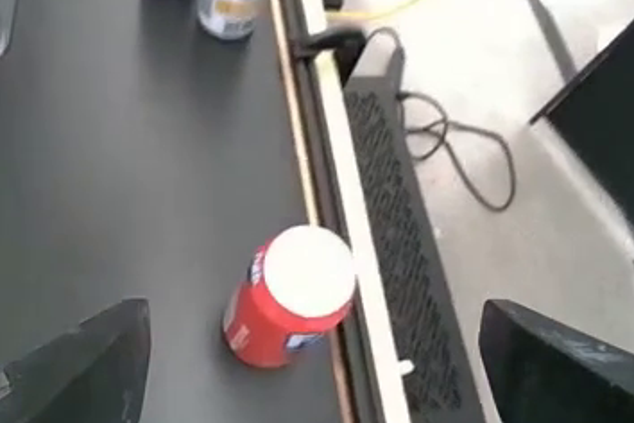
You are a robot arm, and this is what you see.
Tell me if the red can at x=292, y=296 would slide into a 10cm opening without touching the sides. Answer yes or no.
Yes.
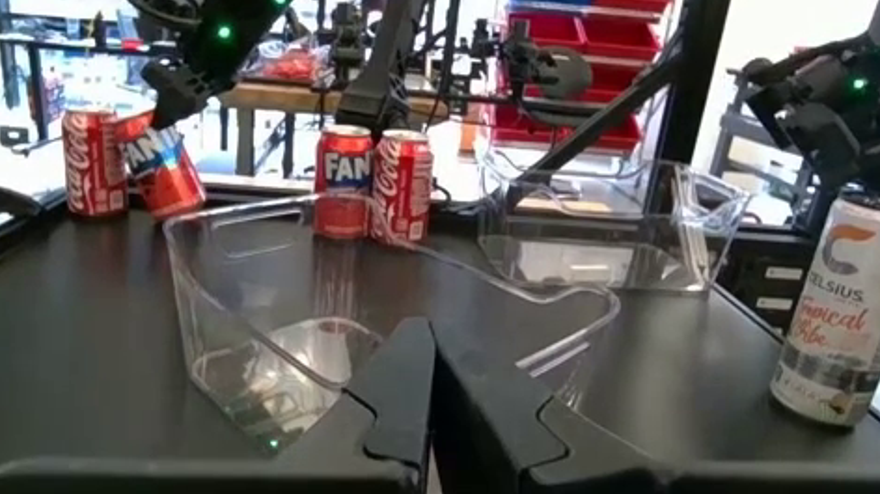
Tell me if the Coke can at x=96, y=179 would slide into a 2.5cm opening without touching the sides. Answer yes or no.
No.
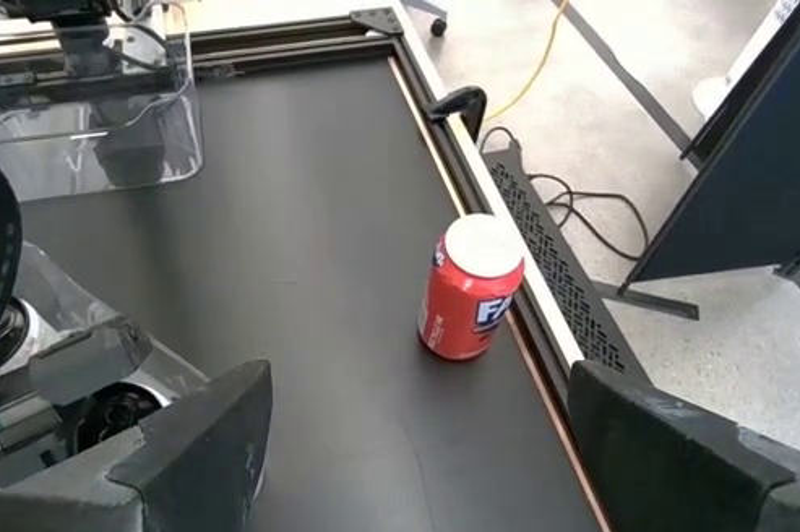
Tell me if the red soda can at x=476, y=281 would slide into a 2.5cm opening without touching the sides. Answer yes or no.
No.
